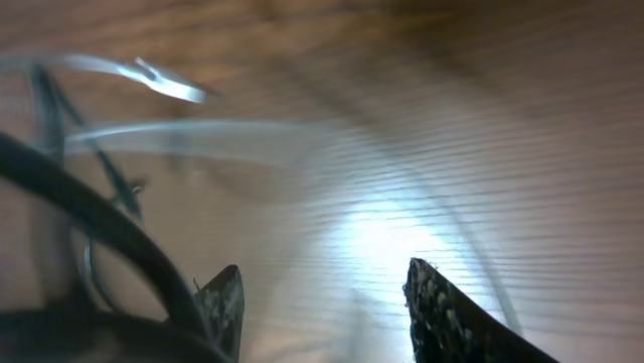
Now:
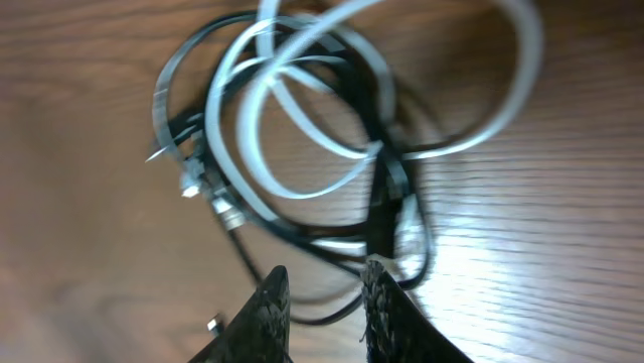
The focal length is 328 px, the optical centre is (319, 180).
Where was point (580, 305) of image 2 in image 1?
[535, 260]
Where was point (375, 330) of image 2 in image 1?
on the gripper
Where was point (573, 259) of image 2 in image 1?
[525, 223]
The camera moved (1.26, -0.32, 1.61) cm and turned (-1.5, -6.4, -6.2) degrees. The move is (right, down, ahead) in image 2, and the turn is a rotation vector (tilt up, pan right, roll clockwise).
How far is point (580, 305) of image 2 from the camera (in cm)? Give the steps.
In image 1: (535, 260)
Lens distortion: small
Without the rotation = (535, 260) rotated by (1.5, 6.4, 6.2) degrees = (579, 284)
Shift in y = 284 - 305 = -21 px
Pixels from centre = 284 - 180 = 104 px
Depth = (focal length · move down - pixels from centre · move ahead) / shift = (328 · (-0.32) - 104 · 1.61) / (-21) = (-104.96 - 167.44) / (-21) = -272.4 / (-21) = 13.0 cm
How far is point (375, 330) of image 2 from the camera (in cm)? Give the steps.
In image 1: it moves with the camera, so can't triangulate
Depth by eye ≈ 7.7 cm
